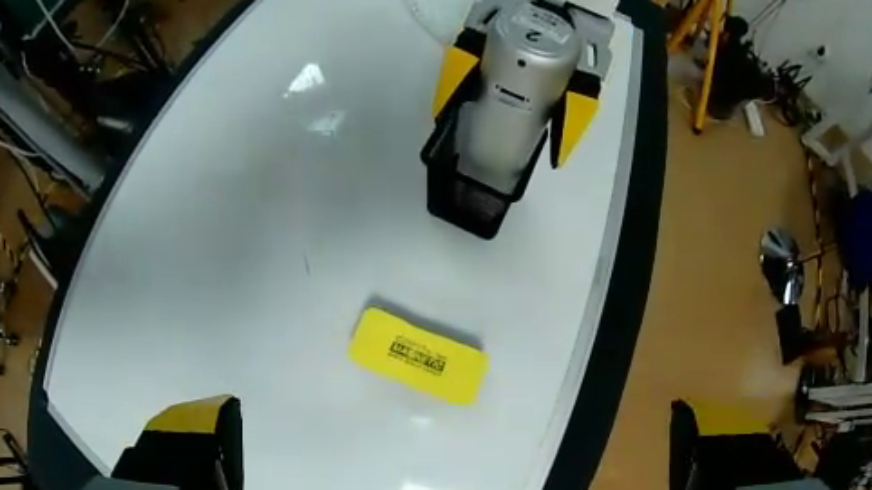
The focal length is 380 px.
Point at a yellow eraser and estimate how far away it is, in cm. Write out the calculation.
Pixel: (393, 348)
Opposite edges: (354, 331), (480, 383)
Size in the image = √((480 - 354)² + (383 - 331)²) = 136 px
Real size ≈ 11.0 cm
Distance = focal length · real size / size in the image = 380 · 11.0 / 136 = 30.7 cm
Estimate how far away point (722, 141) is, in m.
1.451
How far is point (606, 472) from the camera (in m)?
0.986
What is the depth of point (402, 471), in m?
0.284
